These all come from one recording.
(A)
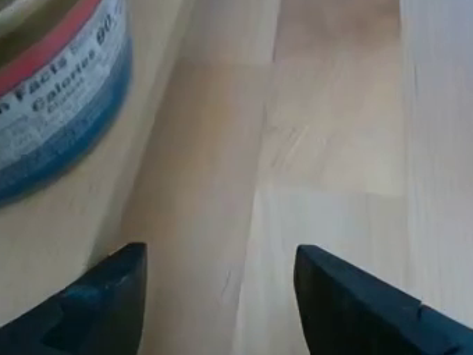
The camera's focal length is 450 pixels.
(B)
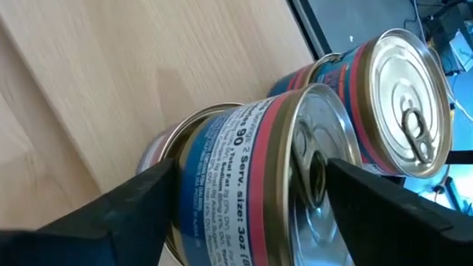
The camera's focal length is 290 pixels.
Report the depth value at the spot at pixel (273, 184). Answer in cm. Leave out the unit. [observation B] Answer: 7.8
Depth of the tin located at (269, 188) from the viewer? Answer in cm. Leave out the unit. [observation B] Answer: 7.8
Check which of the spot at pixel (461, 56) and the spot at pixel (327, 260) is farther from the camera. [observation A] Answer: spot at pixel (461, 56)
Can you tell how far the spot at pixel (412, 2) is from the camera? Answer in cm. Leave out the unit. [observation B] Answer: 221.8
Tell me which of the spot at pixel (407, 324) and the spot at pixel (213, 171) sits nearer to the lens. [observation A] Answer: spot at pixel (407, 324)
